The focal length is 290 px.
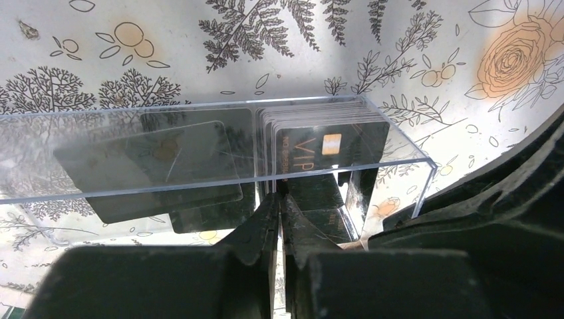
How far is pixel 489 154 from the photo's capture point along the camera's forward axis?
0.197m

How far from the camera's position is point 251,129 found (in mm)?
144

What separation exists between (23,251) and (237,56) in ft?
0.612

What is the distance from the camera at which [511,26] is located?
144 millimetres

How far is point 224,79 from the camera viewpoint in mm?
137

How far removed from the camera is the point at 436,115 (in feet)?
0.559

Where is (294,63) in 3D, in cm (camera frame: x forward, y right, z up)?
(13.7, 0.6, 4.8)

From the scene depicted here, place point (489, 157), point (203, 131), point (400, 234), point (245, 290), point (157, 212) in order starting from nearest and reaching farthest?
point (245, 290), point (400, 234), point (203, 131), point (157, 212), point (489, 157)

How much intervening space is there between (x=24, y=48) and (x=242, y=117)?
0.093m

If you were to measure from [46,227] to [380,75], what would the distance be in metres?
0.214

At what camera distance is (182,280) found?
31 millimetres

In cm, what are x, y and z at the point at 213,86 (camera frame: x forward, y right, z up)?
(13.7, -3.3, 3.7)

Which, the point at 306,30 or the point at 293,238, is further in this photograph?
the point at 306,30

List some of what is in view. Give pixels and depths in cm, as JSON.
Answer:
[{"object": "credit cards", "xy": [326, 143], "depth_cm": 13.2}]

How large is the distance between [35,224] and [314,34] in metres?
0.193

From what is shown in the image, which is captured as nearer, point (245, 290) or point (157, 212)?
point (245, 290)

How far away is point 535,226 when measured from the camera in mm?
67

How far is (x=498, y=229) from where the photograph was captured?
81mm
